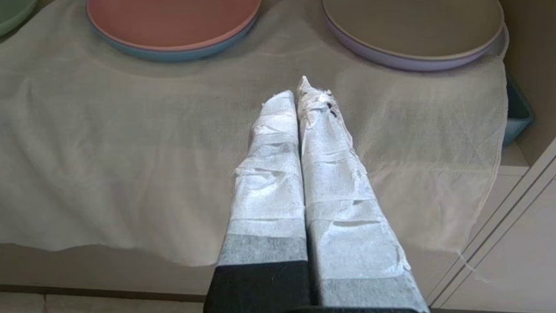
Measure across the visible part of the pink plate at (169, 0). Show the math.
True span: about 19.2 cm
Edge pixels: (88, 0), (260, 0)
Span in pixels = 260 - 88 = 172 px
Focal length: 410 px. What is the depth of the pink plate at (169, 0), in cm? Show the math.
Depth = focal length * true span / span in pixels = 410 * 19.2 / 172 = 45.8 cm
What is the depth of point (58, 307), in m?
0.689
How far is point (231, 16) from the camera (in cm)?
46.0
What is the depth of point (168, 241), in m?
0.509
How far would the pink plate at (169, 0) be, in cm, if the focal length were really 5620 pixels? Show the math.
Depth = focal length * true span / span in pixels = 5620 * 19.2 / 172 = 627.3 cm
